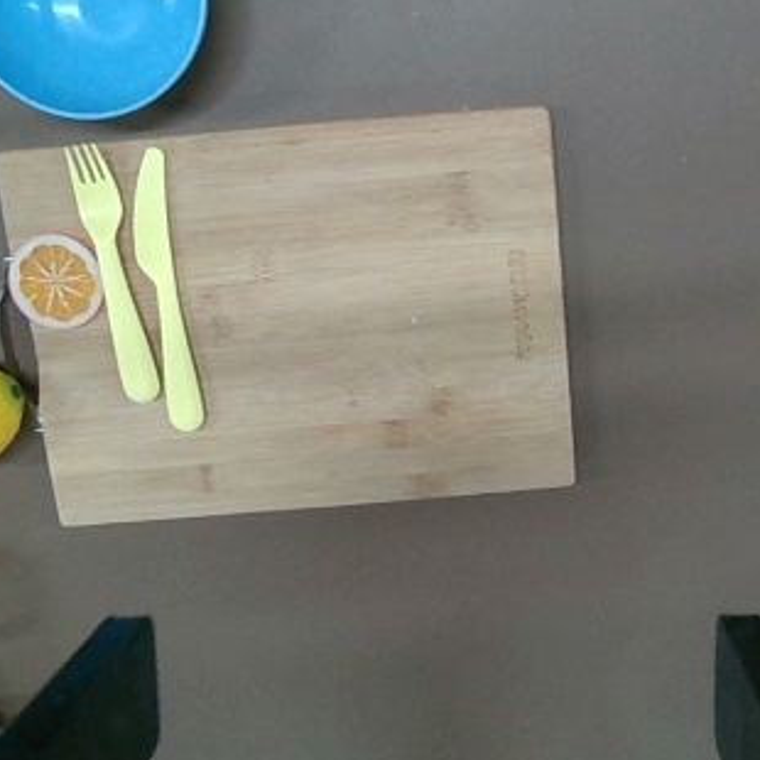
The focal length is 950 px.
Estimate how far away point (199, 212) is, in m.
0.57
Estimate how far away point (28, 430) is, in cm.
59.9
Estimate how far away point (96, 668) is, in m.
0.13
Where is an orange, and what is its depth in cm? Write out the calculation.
Pixel: (57, 290)
Edges: (55, 234), (55, 327)
Apparent size = 327 − 234 = 93 px
Actual size ≈ 5.6 cm
Depth = focal length × actual size / apparent size = 950 × 5.6 / 93 = 57.2 cm
